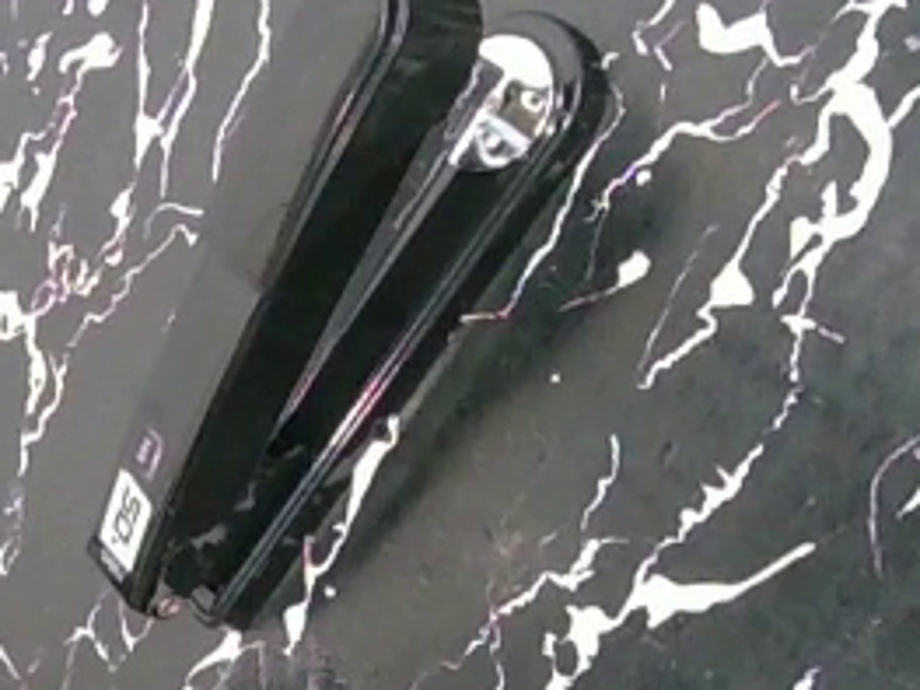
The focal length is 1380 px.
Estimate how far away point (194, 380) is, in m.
0.283
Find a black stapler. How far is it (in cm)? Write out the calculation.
Location: (407, 138)
Edge pixels: (116, 583), (481, 14)
Size in pixels = sqrt((481 - 116)^2 + (583 - 14)^2) = 676 px
True size ≈ 13.9 cm
Distance from the camera = focal length * true size / size in pixels = 1380 * 13.9 / 676 = 28.4 cm
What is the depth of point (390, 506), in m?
0.301
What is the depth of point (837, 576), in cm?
23.9
